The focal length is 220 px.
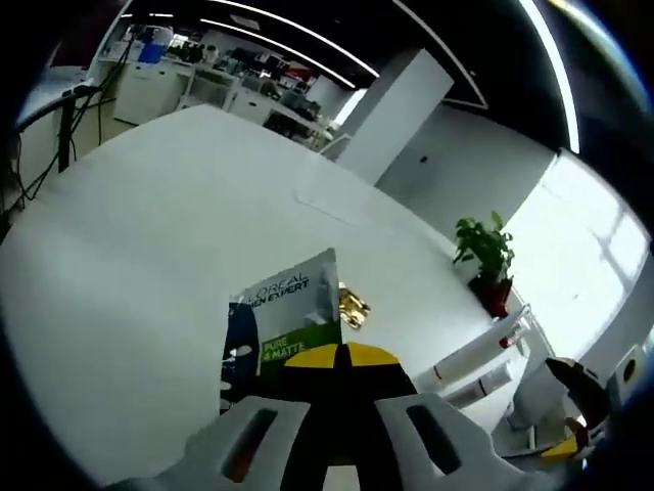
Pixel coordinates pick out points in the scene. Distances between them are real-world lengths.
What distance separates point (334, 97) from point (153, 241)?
5393mm

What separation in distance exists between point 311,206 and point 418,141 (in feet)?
11.732

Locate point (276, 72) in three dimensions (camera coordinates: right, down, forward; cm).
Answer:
(-112.7, -352.5, 326.3)

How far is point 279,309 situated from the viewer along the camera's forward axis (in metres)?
0.151

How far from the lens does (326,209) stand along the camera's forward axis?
52.1cm

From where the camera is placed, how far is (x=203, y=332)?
156mm

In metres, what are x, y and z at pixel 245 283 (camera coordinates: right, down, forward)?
(-0.096, 0.043, 0.227)

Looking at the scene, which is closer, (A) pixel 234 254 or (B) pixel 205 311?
(B) pixel 205 311

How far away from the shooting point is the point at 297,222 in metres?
0.392

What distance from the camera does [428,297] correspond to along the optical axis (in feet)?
1.613

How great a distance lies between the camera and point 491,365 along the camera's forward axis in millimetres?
418

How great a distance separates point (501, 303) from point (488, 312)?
0.254 ft

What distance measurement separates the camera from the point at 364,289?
35.5 centimetres

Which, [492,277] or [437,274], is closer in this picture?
[437,274]

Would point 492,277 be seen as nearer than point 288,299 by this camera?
No

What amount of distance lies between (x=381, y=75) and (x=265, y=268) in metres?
3.332

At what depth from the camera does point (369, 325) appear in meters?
0.293
